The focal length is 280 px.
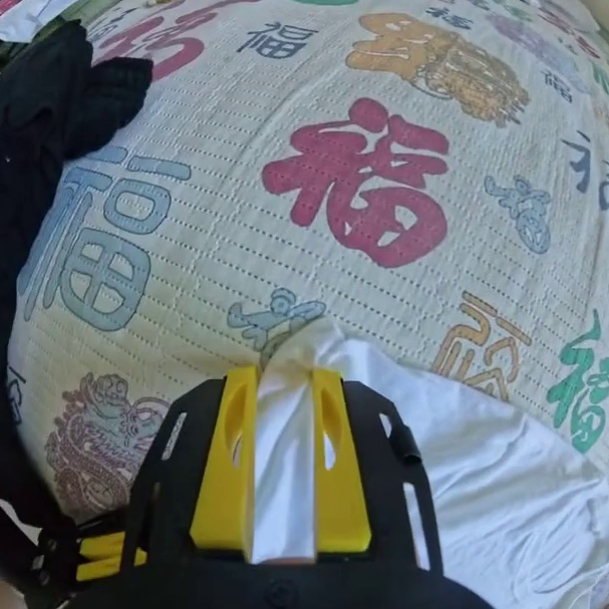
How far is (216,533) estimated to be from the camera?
0.153 feet

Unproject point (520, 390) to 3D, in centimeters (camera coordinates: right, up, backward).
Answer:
(12.9, -4.2, -13.4)

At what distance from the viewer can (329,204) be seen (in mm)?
154

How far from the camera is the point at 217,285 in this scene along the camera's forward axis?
14.8 cm

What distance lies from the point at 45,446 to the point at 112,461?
0.229 feet

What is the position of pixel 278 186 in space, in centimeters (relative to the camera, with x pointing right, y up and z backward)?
(-1.4, 6.8, -15.6)

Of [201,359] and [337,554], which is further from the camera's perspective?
[201,359]

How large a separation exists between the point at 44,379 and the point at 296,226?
198mm

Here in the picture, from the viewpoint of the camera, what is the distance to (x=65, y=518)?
123 mm

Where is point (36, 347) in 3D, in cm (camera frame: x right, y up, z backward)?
(-19.2, -1.7, -14.5)

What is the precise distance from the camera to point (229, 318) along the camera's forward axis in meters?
0.145

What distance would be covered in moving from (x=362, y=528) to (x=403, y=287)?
11.9 centimetres

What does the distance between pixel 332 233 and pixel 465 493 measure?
0.166m

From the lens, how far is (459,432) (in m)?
0.132

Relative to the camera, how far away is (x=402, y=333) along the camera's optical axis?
14.2 cm

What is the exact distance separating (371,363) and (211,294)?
0.092 m

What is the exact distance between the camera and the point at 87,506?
0.126 meters

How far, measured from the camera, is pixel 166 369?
5.56 inches

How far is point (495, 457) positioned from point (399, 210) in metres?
0.151

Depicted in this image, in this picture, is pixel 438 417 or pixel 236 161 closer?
pixel 438 417

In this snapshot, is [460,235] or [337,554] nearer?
[337,554]
